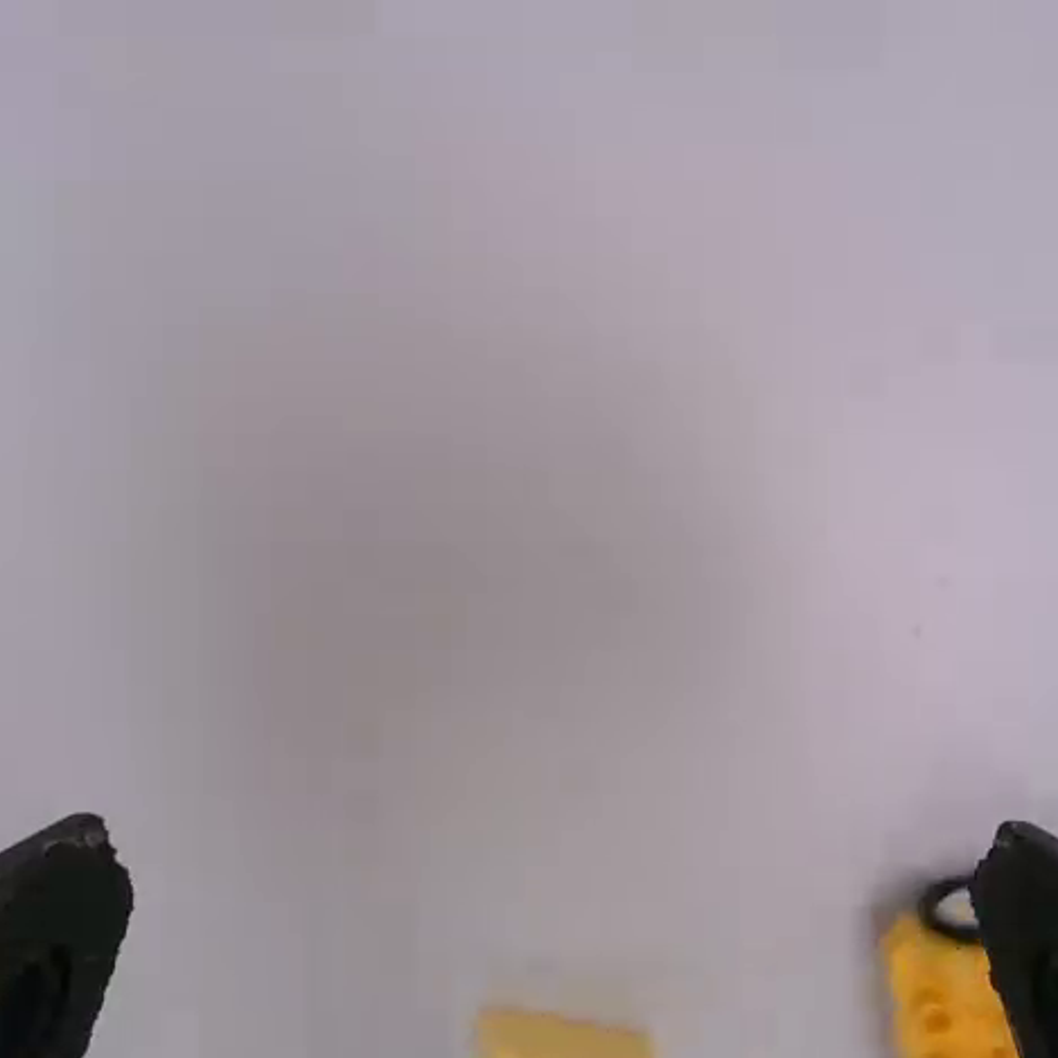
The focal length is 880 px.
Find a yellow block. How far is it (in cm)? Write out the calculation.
Position in the image: (526, 1047)
Edges: (477, 1045), (648, 1045)
Size in the image = 648 − 477 = 171 px
True size ≈ 4.7 cm
Distance = focal length × true size ÷ size in the image = 880 × 4.7 ÷ 171 = 24.2 cm
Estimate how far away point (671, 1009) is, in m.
0.236
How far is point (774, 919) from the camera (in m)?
0.230
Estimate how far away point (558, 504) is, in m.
0.224
